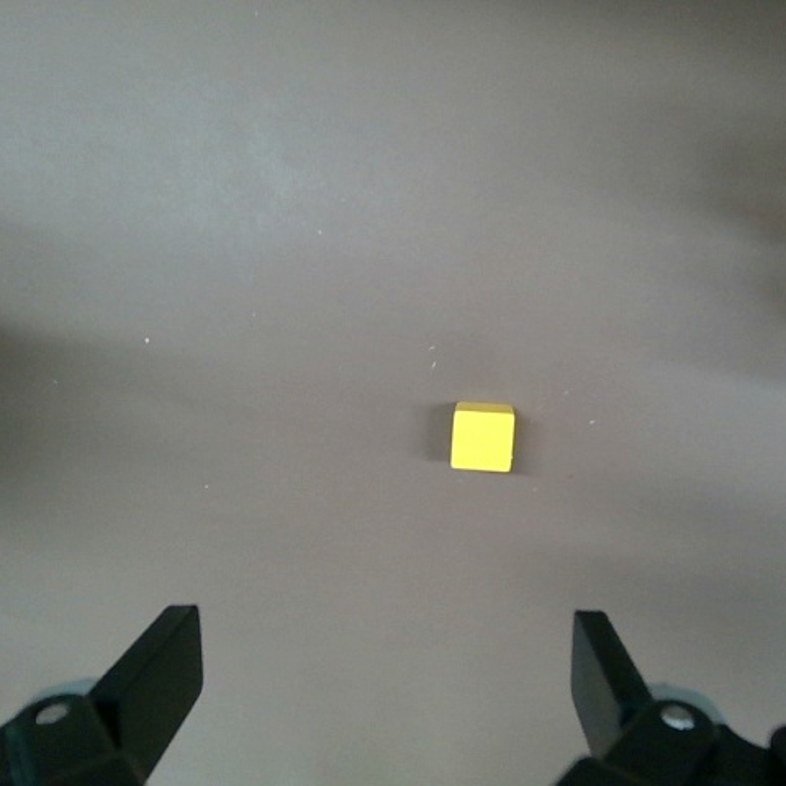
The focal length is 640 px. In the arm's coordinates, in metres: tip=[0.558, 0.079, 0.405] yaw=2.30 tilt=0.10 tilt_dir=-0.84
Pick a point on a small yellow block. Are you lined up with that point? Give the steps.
Small yellow block: at (483, 426)
Where the gripper would land: (460, 416)
Error right in the image ≈ 0.019 m
Error up in the image ≈ -0.009 m
Image right, in the arm's axes = (cos(yaw), sin(yaw)) = (cos(2.30), sin(2.30)) = (-0.666, 0.746)
Image up, in the arm's axes = (-sin(yaw), cos(yaw)) = (-0.746, -0.666)
Move = error right × image right + error up × image up = 0.019 × (-0.666, 0.746) + (-0.009) × (-0.746, -0.666) = (-0.006, 0.020) m
New position = tip + move = (0.558, 0.079) + (-0.006, 0.020) = (0.552, 0.099) m
Length of the move = √((-0.006)² + 0.020²) = 0.021 m
Lined up (within 0.02 m)? 0.021 ≥ 0.02, so no
